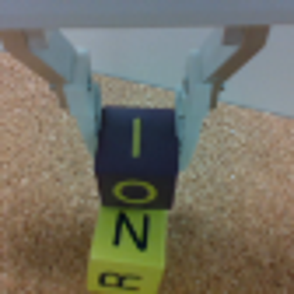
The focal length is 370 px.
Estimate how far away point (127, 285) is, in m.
0.178
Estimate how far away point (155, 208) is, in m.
0.182
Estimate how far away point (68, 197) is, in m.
0.225
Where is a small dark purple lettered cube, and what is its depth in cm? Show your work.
Pixel: (141, 155)
Edges: (96, 157), (176, 157)
Span in the image = 176 - 96 = 80 px
Real span: about 3.7 cm
Depth = focal length * real span / span in the image = 370 * 3.7 / 80 = 17.1 cm
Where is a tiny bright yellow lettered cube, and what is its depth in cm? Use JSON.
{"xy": [127, 246], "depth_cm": 17.0}
